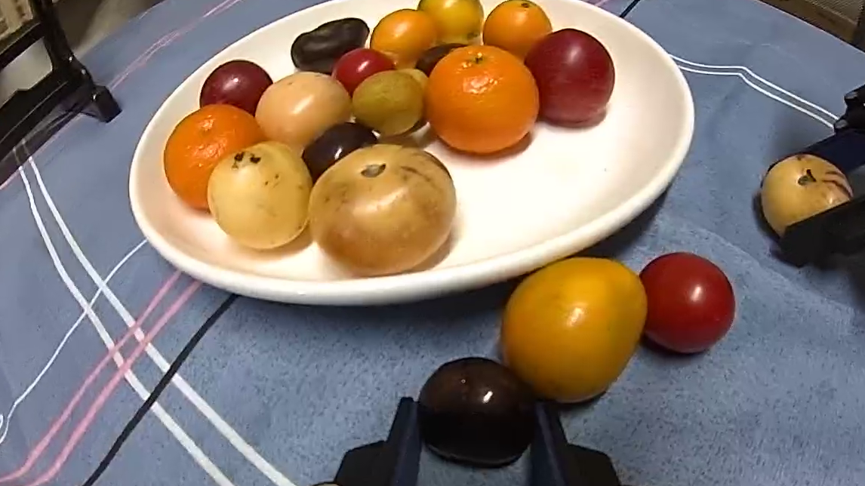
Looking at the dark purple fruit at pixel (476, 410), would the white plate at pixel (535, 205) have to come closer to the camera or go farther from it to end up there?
closer
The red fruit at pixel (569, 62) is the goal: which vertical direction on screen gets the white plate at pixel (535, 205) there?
up
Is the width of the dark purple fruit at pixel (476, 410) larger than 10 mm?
Yes.
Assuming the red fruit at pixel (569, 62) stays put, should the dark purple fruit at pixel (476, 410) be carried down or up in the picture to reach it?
up
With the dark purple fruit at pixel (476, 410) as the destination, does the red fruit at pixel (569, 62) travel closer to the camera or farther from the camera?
closer
